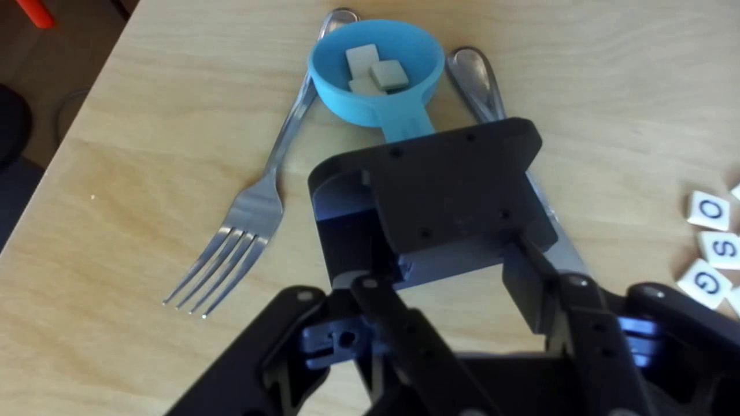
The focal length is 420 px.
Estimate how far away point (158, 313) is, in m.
0.197
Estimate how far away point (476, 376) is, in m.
0.088
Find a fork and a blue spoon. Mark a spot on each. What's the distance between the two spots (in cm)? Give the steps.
Fork: at (254, 211), depth ≈ 21.7 cm
Blue spoon: at (375, 110), depth ≈ 19.7 cm
Difference across the image ≈ 7.8 cm
Depth difference = 21.7 − 19.7 = 2.0 cm
Straight-line distance = √(difference across the image² + depth difference²) = √(7.8² + 2.0²) = 8.1 cm
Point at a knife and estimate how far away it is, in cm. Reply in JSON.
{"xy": [480, 86], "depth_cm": 25.1}
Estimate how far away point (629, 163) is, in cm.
23.6
